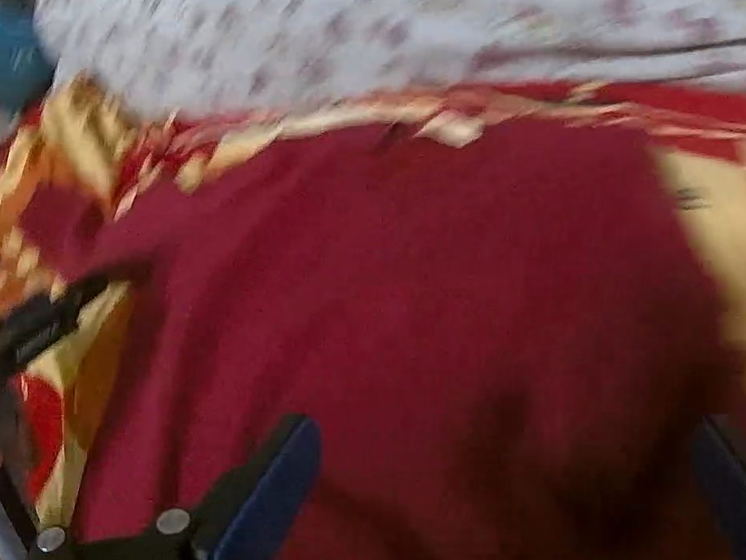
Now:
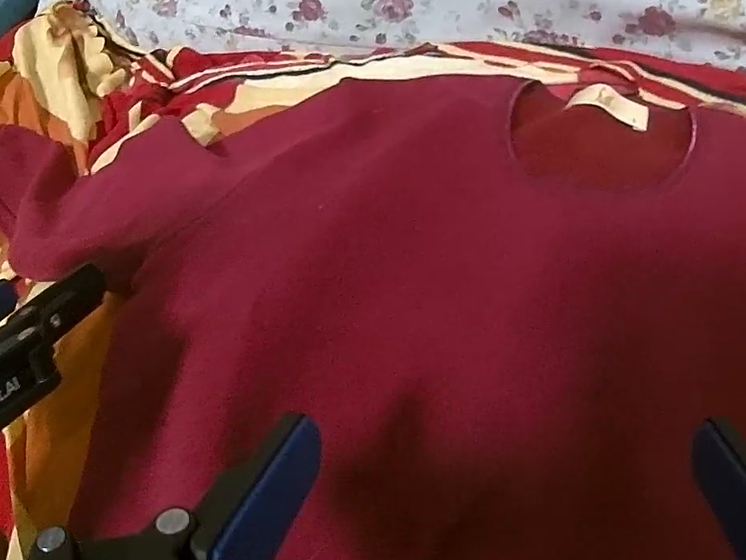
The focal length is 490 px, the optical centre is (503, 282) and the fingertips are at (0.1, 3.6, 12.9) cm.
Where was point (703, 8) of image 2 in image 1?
[526, 37]
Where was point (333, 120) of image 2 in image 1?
[269, 167]
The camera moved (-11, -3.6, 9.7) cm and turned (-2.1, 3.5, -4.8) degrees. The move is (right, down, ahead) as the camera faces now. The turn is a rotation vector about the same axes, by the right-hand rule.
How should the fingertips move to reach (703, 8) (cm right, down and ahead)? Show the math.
In image 1: (526, 37)
Lens distortion: too large to triangulate
Estimated depth ≈ 25.0 cm
Right of the camera ≈ 12.4 cm
Down from the camera ≈ -17.0 cm
From the fingertips = (right, down, depth) − fingertips = (12.4, -17.0, 25.0) − (0.1, 3.6, 12.9) = (12.3, -20.6, 12.1) cm
If I closed now, would that point be between the fingertips? no
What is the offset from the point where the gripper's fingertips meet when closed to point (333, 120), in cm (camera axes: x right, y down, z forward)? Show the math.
In image 1: (269, 167)
Lens distortion: too large to triangulate
Estimated depth ≈ 25.0 cm
Right of the camera ≈ -9.5 cm
Down from the camera ≈ -9.0 cm
From the fingertips = (right, down, depth) − fingertips = (-9.5, -9.0, 25.0) − (0.1, 3.6, 12.9) = (-9.6, -12.6, 12.1) cm
If I closed now, would that point be between the fingertips? no
